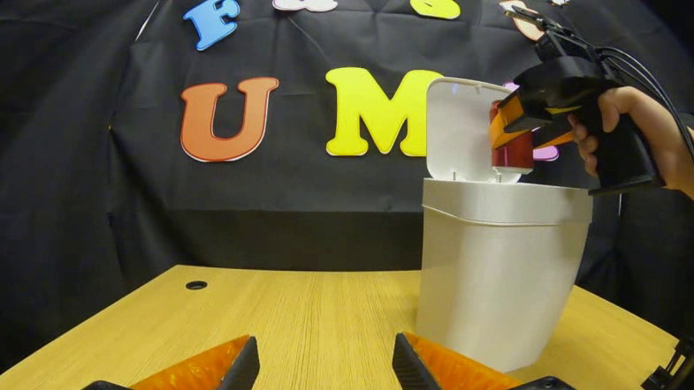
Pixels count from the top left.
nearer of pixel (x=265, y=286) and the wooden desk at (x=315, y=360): The wooden desk at (x=315, y=360).
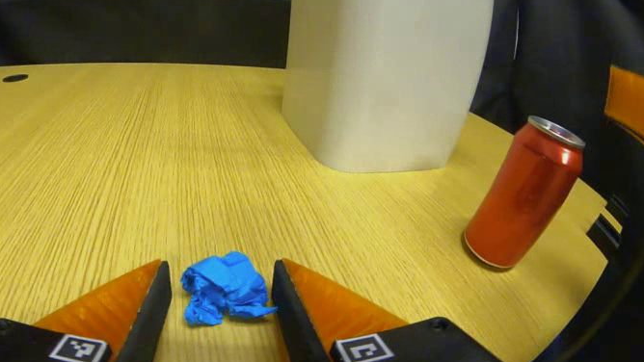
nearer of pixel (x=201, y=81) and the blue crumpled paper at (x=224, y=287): The blue crumpled paper at (x=224, y=287).
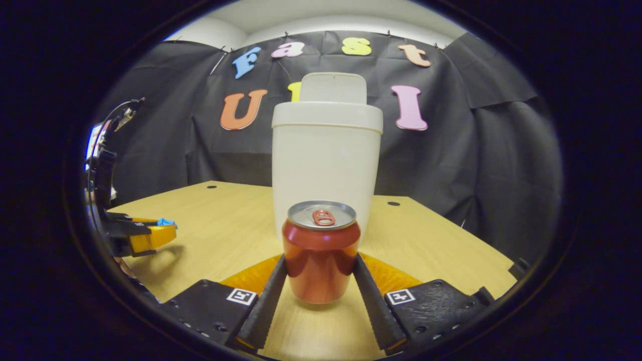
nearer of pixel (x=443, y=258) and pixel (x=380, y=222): Pixel (x=443, y=258).
